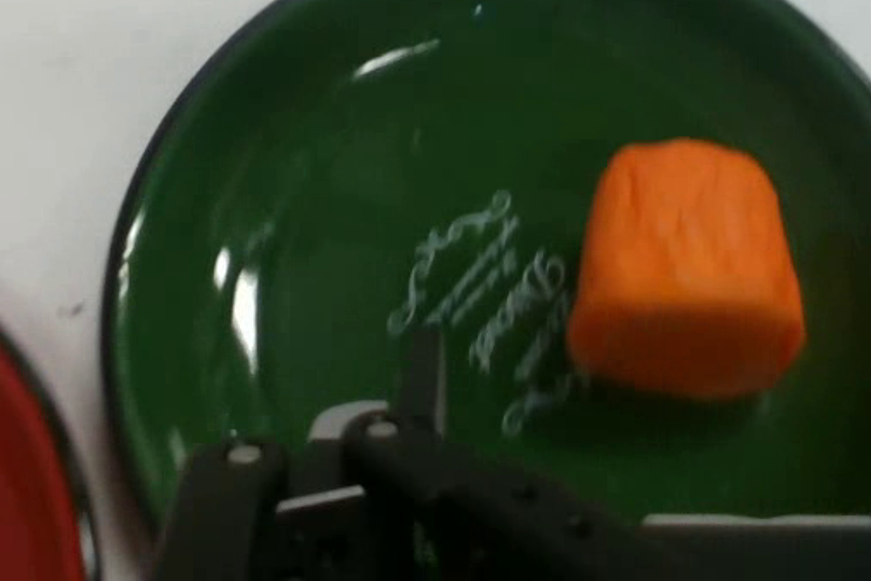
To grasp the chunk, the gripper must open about 5.2 cm.
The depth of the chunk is 24.0 cm.
